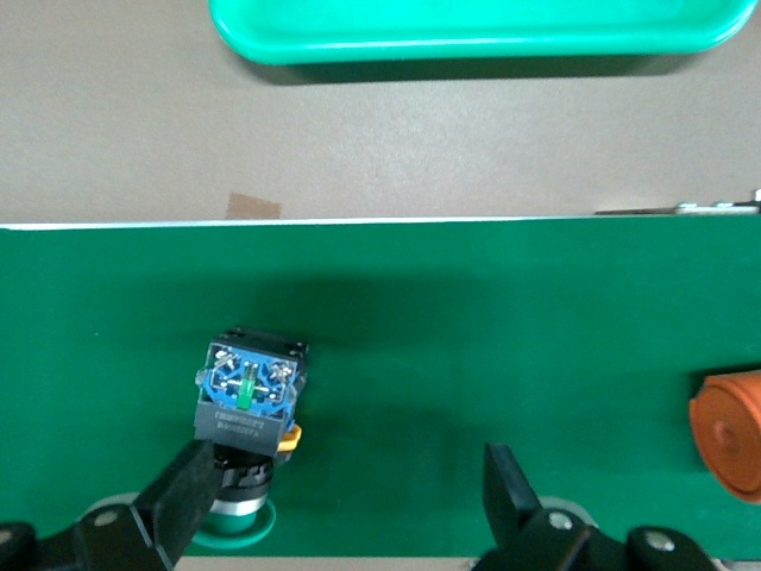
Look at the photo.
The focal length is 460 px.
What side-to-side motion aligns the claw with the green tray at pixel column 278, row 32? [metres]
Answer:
Left by 0.041 m.
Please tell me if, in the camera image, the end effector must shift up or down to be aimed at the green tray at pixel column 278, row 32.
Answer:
Up.
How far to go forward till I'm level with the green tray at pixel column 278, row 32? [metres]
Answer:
Roughly 0.086 m.
